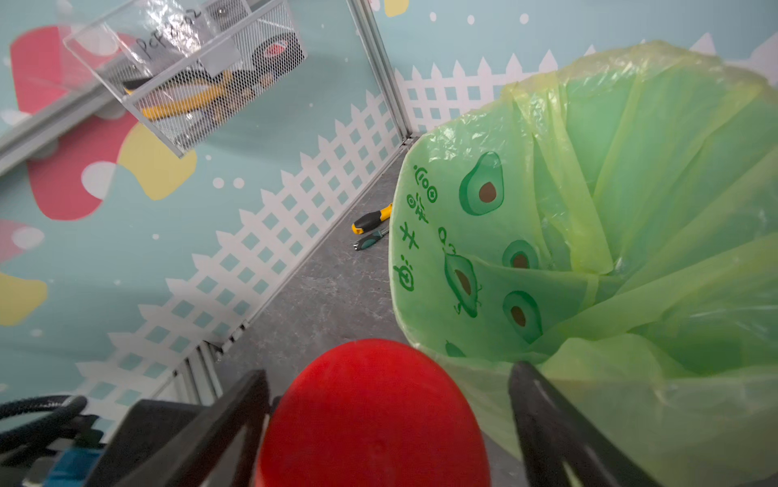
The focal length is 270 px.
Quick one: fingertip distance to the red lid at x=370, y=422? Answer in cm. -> 1.4 centimeters.
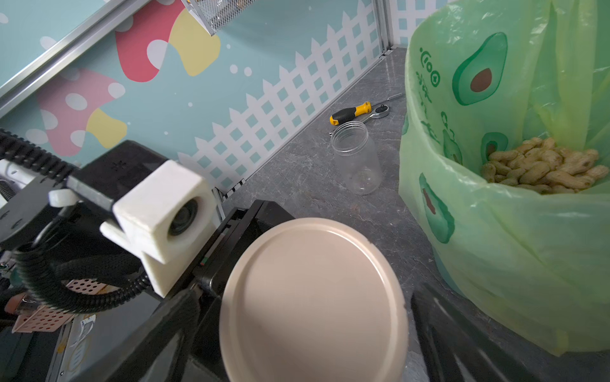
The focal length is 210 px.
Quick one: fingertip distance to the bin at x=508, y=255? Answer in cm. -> 12.1 centimeters.
